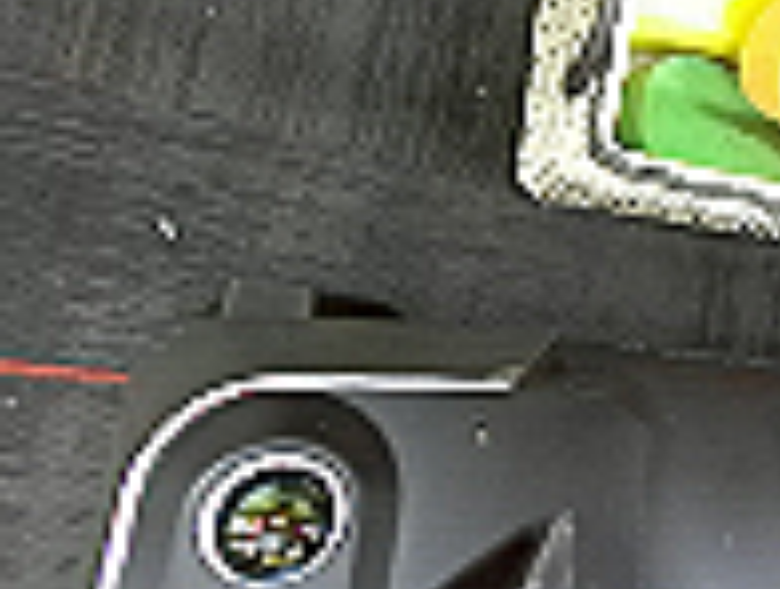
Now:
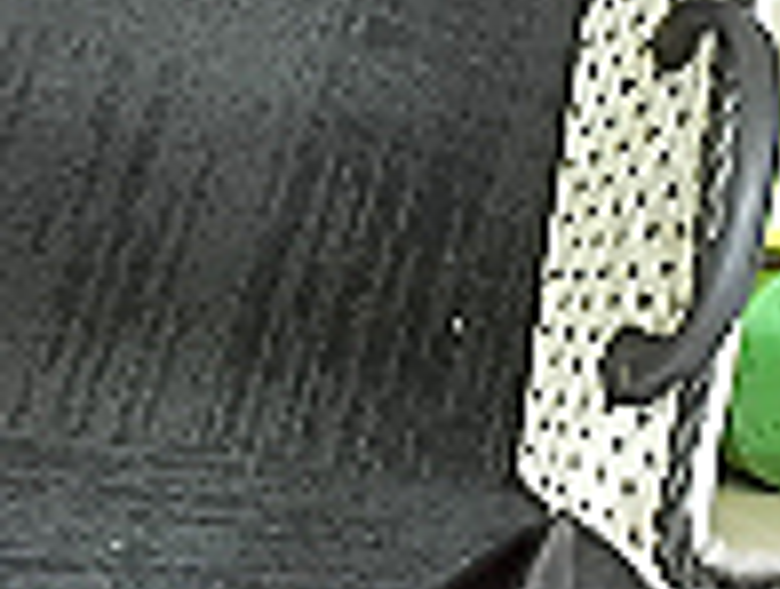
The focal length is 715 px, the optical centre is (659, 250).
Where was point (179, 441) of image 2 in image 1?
[328, 140]
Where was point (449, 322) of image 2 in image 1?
[474, 89]
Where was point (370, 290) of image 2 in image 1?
[429, 65]
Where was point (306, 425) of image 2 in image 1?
[397, 140]
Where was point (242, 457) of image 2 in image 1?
[360, 154]
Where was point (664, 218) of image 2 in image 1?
out of view
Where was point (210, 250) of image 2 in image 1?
[337, 35]
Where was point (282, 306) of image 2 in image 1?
[379, 69]
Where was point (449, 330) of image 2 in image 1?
[474, 94]
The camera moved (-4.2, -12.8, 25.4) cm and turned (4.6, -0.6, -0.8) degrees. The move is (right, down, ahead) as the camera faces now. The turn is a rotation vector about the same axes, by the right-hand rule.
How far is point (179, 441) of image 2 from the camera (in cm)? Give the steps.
Match in image 1: (328, 140)
Lens distortion: small
With the camera's turn undone = (328, 140) rotated by (-4.6, 0.6, 0.8) degrees = (341, 194)
Disparity in y = 194 − 441 = -247 px
Pixels from centre = 194 − 250 = -56 px
Depth = (focal length × move down − pixels from centre × move ahead) ÷ disparity = (715 × (-12.8) − (-56) × 25.4) ÷ (-247) = (-9152 − (-1422.4)) ÷ (-247) = -7729.6 ÷ (-247) = 31.3 cm
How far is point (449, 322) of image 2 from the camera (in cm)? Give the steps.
Match in image 1: (474, 89)
Lens distortion: small
With the camera's turn undone = (474, 89) rotated by (-4.6, 0.6, 0.8) degrees = (486, 146)
Disparity in y = 146 − 322 = -176 px
Pixels from centre = 146 − 250 = -104 px
Depth = (focal length × move down − pixels from centre × move ahead) ÷ disparity = (715 × (-12.8) − (-104) × 25.4) ÷ (-176) = (-9152 − (-2641.6)) ÷ (-176) = -6510.4 ÷ (-176) = 37.0 cm
